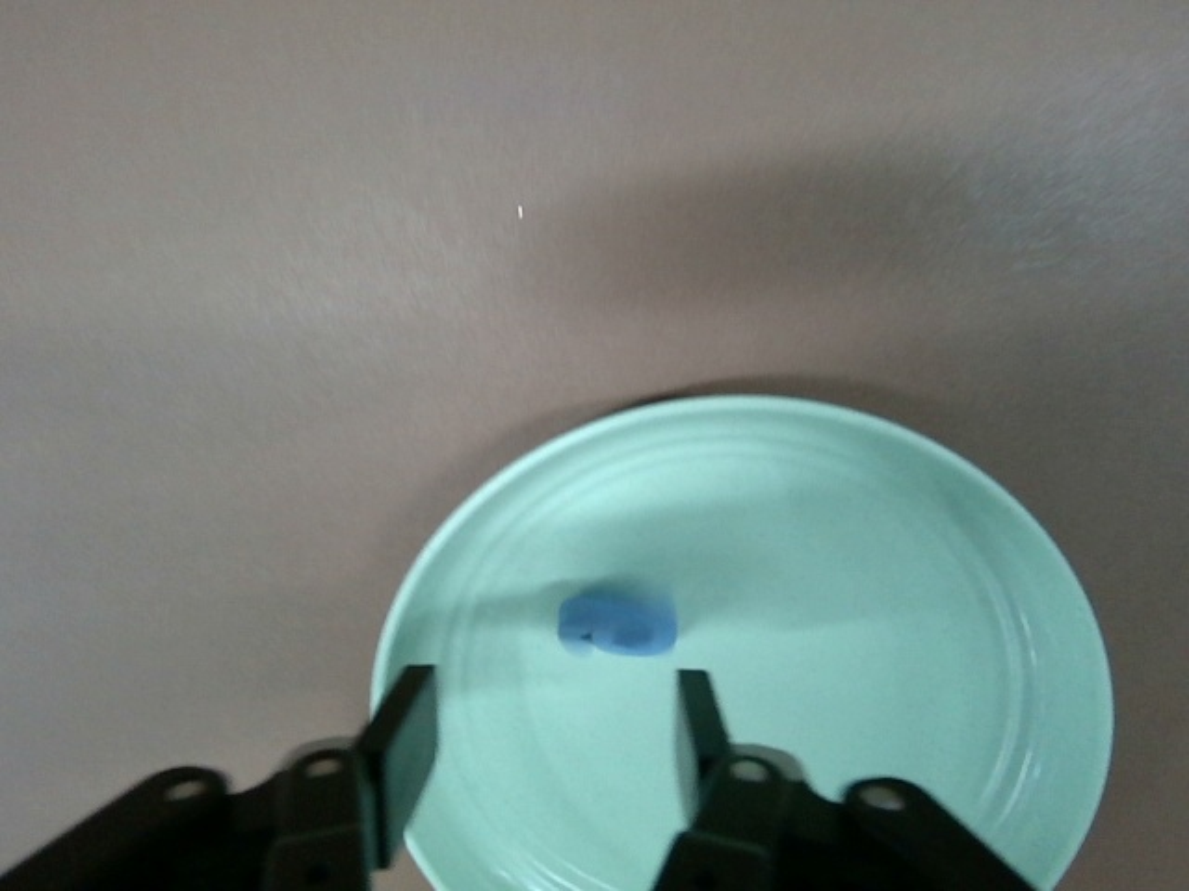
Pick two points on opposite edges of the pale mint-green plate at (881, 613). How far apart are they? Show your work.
Real size ≈ 18.8 cm
Edge pixels: (379, 646), (1100, 640)
Apparent size = √((1100 − 379)² + (646 − 640)²) = 721 px
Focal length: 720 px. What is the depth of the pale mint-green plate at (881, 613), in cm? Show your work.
Depth = focal length × real size ÷ apparent size = 720 × 18.8 ÷ 721 = 18.8 cm
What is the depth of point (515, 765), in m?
0.227
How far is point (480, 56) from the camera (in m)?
0.182
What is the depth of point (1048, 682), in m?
0.193
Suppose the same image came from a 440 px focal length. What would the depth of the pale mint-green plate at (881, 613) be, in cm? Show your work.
Depth = focal length × real size ÷ apparent size = 440 × 18.8 ÷ 721 = 11.5 cm
